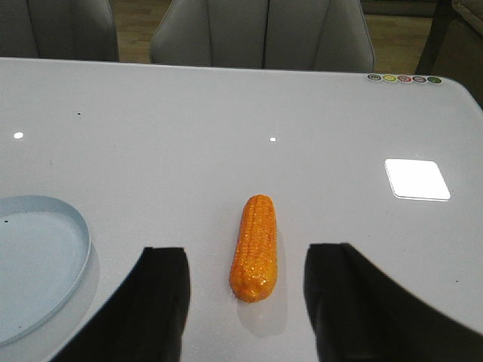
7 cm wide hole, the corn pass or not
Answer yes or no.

yes

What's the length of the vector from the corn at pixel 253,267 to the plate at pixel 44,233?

24.8 cm

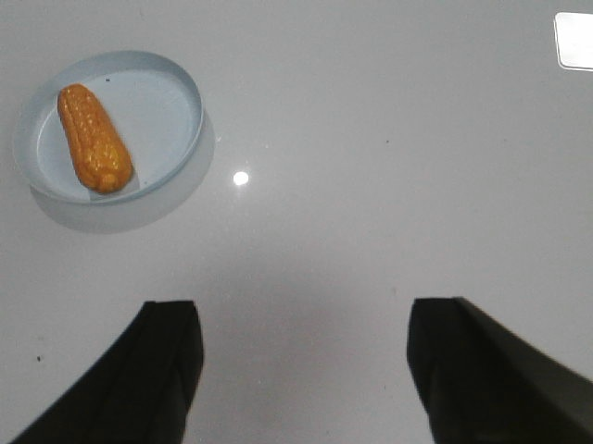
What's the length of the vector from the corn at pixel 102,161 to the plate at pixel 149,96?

11.2 cm

